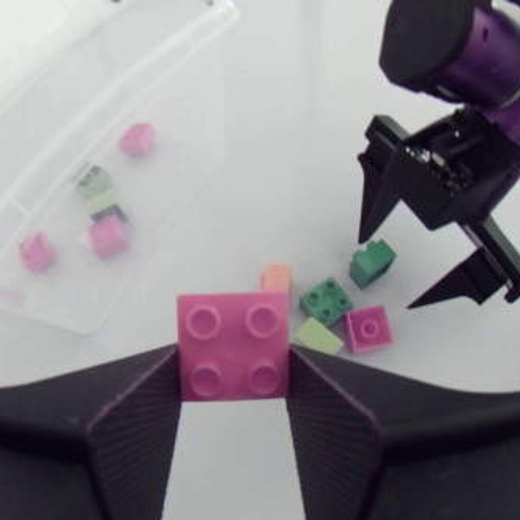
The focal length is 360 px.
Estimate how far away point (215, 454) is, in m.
0.242
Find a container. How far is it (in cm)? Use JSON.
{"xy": [111, 65], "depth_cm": 33.3}
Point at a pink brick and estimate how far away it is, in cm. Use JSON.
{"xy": [234, 323], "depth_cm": 9.9}
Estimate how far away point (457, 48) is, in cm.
10.8
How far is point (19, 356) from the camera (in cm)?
29.5
